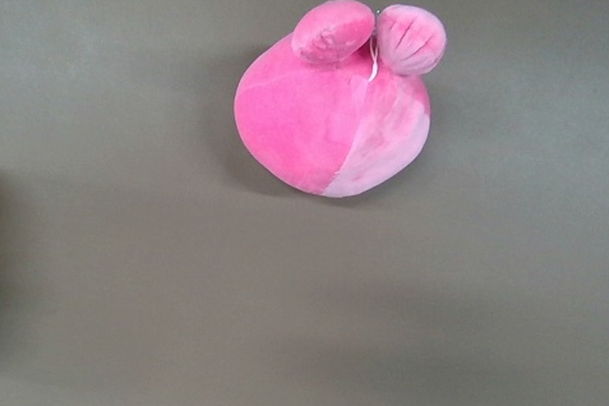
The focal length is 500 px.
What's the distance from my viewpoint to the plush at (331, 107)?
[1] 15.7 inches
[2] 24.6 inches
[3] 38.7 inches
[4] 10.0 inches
1
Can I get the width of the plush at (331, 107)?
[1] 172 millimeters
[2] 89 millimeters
1
